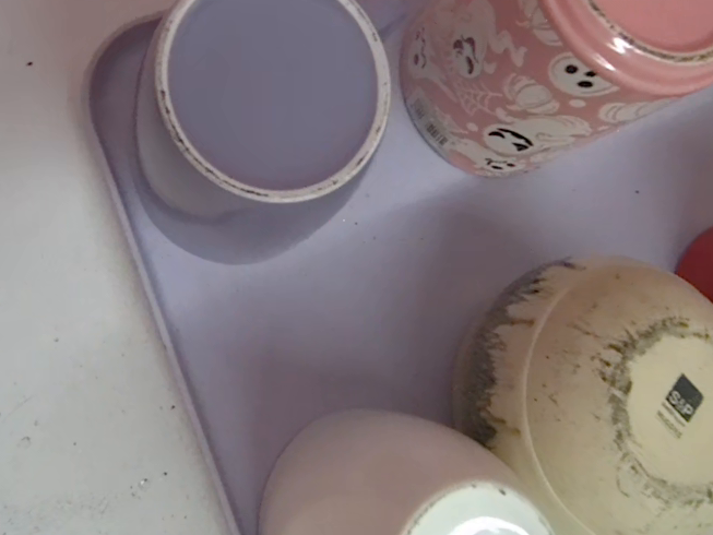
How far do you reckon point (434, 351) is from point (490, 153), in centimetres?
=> Looks like 8.1 cm.
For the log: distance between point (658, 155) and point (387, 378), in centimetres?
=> About 17.3 cm apart.
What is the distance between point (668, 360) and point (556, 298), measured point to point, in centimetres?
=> Straight line: 3.9 cm.
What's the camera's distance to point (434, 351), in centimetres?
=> It's roughly 31.7 cm from the lens.
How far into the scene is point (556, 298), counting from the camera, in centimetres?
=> It's roughly 26.0 cm from the lens.
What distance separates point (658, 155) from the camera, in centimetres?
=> Its depth is about 36.3 cm.
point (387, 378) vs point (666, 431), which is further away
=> The more distant is point (387, 378).
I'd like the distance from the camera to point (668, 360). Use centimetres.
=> Depth: 24.4 cm.
